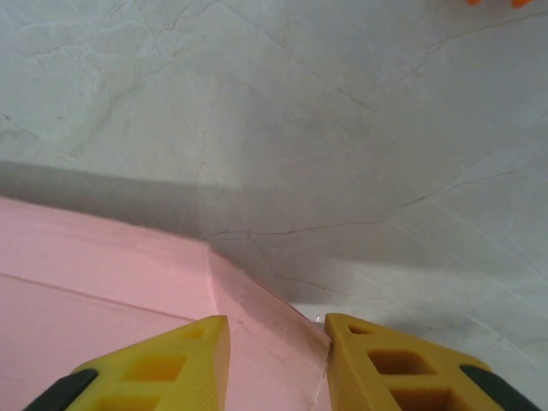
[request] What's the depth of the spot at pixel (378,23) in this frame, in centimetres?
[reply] 9.4 cm
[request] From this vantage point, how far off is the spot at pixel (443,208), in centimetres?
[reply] 10.2 cm
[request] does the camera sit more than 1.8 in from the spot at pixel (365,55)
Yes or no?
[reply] yes
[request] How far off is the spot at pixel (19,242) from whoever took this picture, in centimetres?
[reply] 14.1 cm
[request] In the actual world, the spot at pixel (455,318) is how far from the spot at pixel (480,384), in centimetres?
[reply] 5.8 cm
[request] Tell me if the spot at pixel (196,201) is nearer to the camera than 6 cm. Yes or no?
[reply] no
